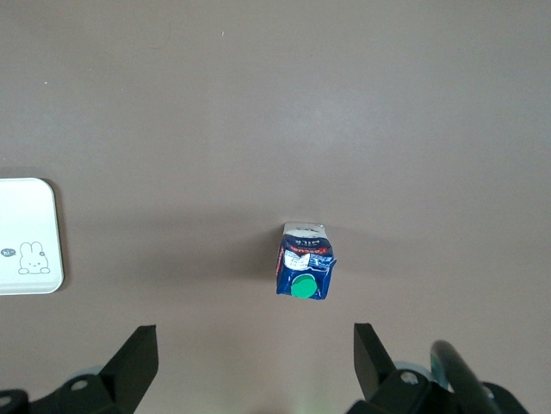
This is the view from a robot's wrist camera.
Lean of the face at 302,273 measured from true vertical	86 degrees
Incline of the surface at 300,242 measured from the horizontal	88 degrees
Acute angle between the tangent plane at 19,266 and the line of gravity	90 degrees
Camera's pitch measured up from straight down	8 degrees
